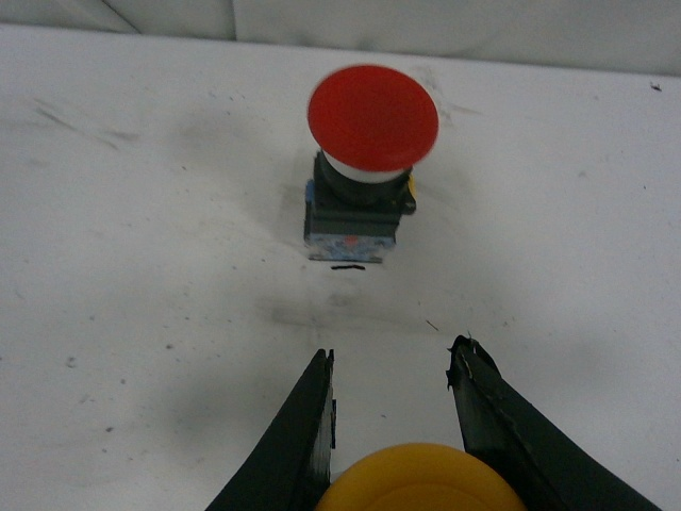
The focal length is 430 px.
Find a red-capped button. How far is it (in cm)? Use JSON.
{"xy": [372, 117], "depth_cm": 12.1}
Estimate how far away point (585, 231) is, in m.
0.206
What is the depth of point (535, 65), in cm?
25.1
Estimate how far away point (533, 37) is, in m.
0.230
